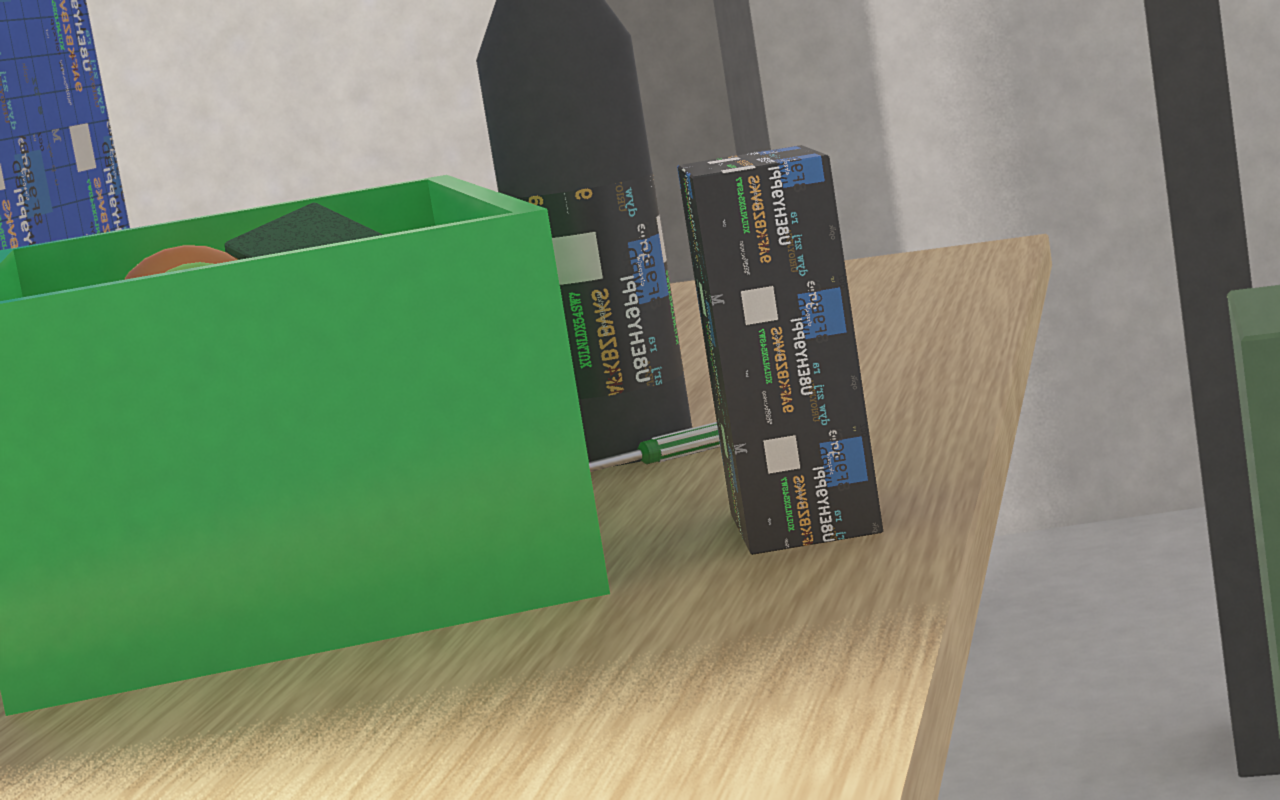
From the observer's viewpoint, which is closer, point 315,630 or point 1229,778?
point 315,630

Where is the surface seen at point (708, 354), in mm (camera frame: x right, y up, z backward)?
(32, 22, -1123)

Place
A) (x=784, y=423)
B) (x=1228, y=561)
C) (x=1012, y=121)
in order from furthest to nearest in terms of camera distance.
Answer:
(x=1012, y=121) > (x=1228, y=561) > (x=784, y=423)

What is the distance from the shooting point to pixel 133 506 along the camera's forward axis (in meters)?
0.991

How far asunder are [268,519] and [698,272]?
0.234 meters

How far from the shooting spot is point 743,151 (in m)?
3.934

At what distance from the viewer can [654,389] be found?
1326mm

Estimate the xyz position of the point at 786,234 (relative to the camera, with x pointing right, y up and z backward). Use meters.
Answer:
(0.064, 0.073, -1.043)

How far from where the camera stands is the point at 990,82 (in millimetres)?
4543

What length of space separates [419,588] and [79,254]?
41.5 cm

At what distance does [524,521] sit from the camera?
3.358 ft

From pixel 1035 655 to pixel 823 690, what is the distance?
3.090m

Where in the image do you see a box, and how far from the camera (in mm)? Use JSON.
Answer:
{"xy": [781, 347], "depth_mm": 1051}

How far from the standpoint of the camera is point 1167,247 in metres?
4.578

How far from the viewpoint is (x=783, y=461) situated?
1.059m

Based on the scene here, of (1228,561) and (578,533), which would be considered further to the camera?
(1228,561)

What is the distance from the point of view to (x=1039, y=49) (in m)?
4.527

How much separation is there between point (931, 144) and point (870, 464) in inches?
140.79
